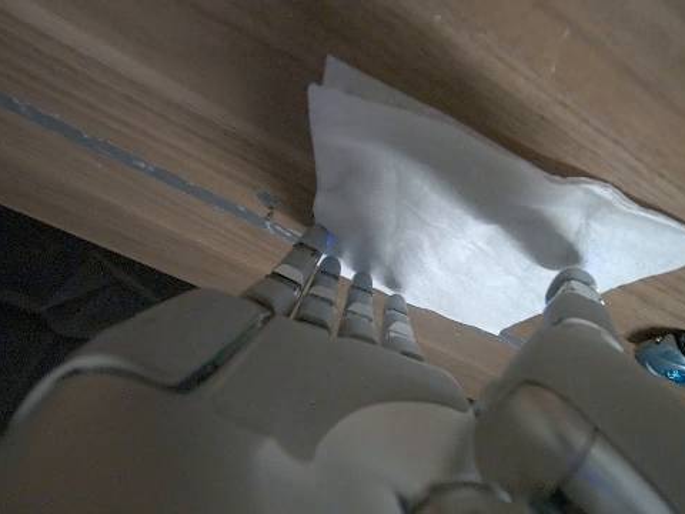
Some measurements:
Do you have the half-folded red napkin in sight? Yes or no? No
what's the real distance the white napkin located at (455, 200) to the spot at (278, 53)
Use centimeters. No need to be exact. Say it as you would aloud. Seven centimetres
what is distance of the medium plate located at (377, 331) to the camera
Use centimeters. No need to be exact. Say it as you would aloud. Can't see any medium plate
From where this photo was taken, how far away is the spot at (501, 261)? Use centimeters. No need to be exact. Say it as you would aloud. Fourteen centimetres
